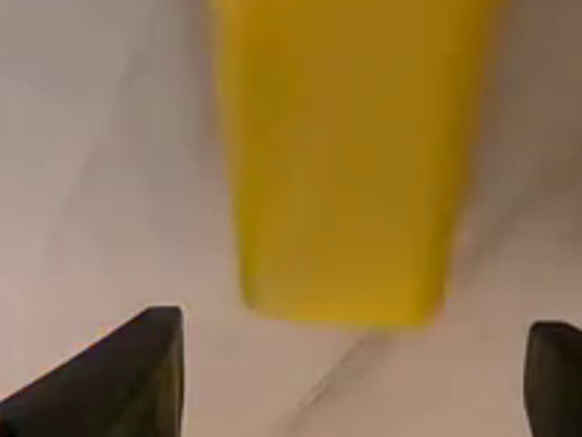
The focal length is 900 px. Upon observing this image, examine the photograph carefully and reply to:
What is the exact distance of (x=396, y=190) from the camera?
91mm

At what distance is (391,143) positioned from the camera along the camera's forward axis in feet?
0.282

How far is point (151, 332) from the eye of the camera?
0.324 ft

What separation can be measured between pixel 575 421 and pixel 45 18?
2.76 inches

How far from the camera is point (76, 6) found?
0.096 meters

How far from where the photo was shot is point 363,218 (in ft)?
0.307

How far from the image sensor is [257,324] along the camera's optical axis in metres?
0.135

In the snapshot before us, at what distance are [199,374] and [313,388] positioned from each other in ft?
0.061

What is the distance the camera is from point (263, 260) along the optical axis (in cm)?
10.0

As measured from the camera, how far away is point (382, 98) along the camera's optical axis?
0.082 m

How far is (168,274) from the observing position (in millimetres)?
128

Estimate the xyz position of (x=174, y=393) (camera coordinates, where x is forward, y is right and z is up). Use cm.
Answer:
(9.6, -1.2, -1.9)

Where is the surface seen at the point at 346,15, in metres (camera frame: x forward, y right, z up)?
(0.076, 0.005, 0.017)

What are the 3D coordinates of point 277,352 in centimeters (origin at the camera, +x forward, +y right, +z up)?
(13.9, -0.2, -2.0)
